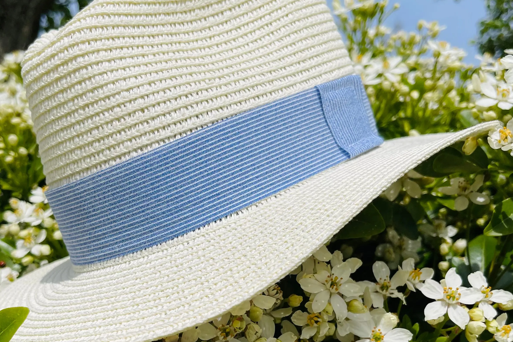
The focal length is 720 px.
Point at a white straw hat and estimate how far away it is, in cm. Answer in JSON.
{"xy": [194, 146], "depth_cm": 40.6}
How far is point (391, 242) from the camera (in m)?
0.476
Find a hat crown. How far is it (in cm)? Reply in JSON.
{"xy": [178, 56], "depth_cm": 41.9}
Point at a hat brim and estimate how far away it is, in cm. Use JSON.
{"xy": [200, 263], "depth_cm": 38.8}
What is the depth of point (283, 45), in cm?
44.6
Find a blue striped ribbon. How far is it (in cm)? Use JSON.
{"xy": [213, 173], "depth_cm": 40.8}
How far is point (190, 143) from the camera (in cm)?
40.6
